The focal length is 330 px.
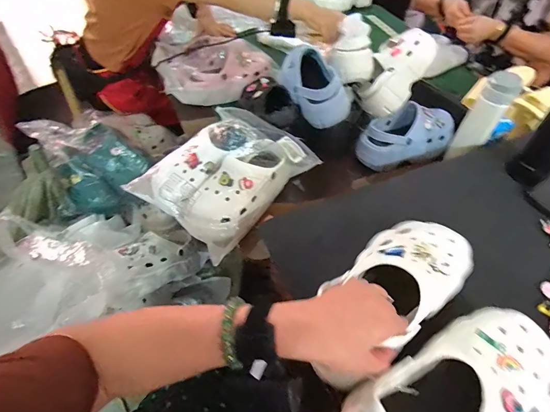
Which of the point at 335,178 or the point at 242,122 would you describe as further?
the point at 335,178

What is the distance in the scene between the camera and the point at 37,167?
78.1 cm

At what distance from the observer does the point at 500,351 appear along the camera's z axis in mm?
334

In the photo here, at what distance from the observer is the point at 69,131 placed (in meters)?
0.87

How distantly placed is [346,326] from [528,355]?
8.54 inches

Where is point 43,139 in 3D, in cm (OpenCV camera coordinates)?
(-58.5, -16.9, 86.8)

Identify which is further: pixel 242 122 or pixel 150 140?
pixel 150 140

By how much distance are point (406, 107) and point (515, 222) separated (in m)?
0.37

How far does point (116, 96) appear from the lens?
3.714ft

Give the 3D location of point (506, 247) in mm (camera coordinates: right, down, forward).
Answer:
(366, 66, 513)

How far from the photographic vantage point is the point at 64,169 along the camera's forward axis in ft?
2.78

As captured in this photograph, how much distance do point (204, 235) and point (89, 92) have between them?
0.77 meters

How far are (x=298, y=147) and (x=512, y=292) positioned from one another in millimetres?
441

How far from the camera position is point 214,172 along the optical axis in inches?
25.01

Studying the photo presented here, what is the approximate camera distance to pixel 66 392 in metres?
0.28

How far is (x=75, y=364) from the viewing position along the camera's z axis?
0.28 metres

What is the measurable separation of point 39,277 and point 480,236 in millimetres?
821

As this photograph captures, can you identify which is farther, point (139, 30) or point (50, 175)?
point (139, 30)

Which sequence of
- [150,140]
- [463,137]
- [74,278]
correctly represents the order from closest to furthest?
1. [74,278]
2. [463,137]
3. [150,140]

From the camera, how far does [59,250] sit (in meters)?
0.63

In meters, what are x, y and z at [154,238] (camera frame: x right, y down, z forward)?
(-0.289, 0.079, 0.816)

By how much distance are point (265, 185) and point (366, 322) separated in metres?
0.40

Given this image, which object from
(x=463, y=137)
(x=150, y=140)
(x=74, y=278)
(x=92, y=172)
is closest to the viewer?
(x=74, y=278)
